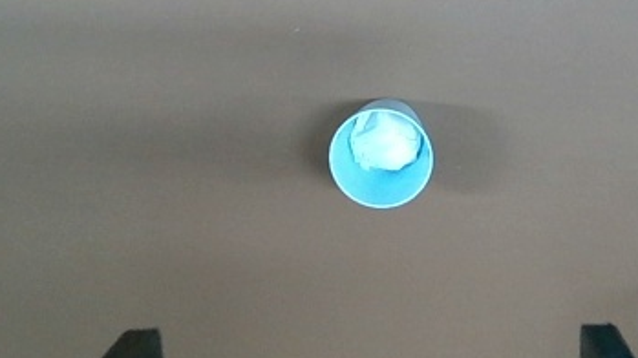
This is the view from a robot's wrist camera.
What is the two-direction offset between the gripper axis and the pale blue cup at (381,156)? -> left: 1.8 cm; down: 5.2 cm
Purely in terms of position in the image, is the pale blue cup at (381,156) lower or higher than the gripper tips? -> higher
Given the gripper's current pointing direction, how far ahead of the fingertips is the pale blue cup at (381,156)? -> 41.2 cm
